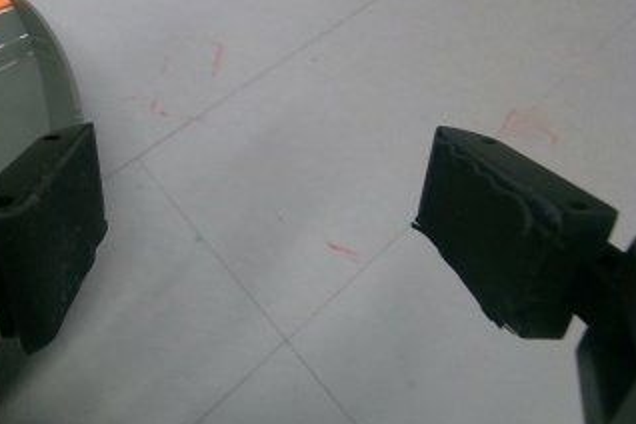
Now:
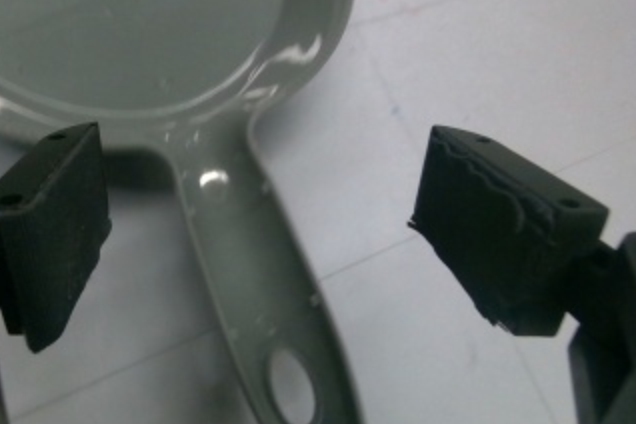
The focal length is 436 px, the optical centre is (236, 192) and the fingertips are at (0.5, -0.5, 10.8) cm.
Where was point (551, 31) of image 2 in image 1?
[353, 85]
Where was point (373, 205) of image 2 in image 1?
[193, 358]
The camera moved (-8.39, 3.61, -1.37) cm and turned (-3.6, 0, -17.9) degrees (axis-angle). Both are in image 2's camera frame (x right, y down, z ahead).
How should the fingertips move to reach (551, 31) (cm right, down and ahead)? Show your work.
Match in image 1: (353, 85)
Lens distortion: small
Without the rotation = (353, 85) rotated by (3.6, 0, 17.9) degrees = (387, 98)
Shift in x = 387 - 551 = -164 px
Pixels from centre = 387 - 236 = 151 px
Depth = (focal length * move right - pixels from centre * move ahead) / shift = (436 * (-8.39) - 151 * (-1.37)) / (-164) = (-3658.04 - (-206.87)) / (-164) = -3451.17 / (-164) = 21.0 cm
Right of the camera ~ 15.4 cm
Down from the camera ~ -7.9 cm
From the fingertips = (right, down, depth) - fingertips = (15.4, -7.9, 21.0) - (0.5, -0.5, 10.8) = (14.9, -7.4, 10.2) cm
If I closed now, would that point be between the fingertips? no
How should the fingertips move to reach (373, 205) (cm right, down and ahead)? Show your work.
Match in image 1: (193, 358)
Lens distortion: small
Without the rotation = (193, 358) rotated by (3.6, 0, 17.9) degrees = (150, 307)
Shift in x = 150 - 373 = -223 px
Pixels from centre = 150 - 236 = -86 px
Depth = (focal length * move right - pixels from centre * move ahead) / shift = (436 * (-8.39) - (-86) * (-1.37)) / (-223) = (-3658.04 - 117.82) / (-223) = -3775.86 / (-223) = 16.9 cm
Right of the camera = (x - centre x) * depth / focal length = (373 - 236) * 16.9 / 436 = 5.3 cm
Down from the camera = (y - centre y) * depth / focal length = (205 - 192) * 16.9 / 436 = 0.5 cm
From the fingertips = (right, down, depth) - fingertips = (5.3, 0.5, 16.9) - (0.5, -0.5, 10.8) = (4.8, 1.0, 6.1) cm
If I closed now, would that point be between the fingertips? no
